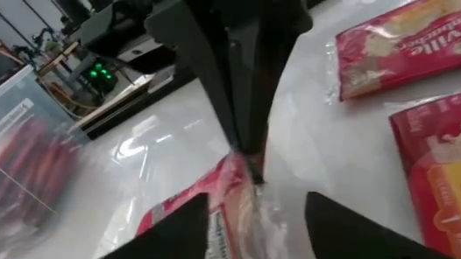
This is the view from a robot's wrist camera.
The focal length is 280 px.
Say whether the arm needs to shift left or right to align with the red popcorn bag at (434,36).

Right.

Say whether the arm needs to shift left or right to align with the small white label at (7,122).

Left.

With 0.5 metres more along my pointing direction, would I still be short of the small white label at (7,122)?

No.

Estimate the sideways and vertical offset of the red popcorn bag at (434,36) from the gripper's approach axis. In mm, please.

Right 133 millimetres, up 71 millimetres.

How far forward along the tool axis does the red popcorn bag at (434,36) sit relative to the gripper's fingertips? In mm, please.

123 millimetres.

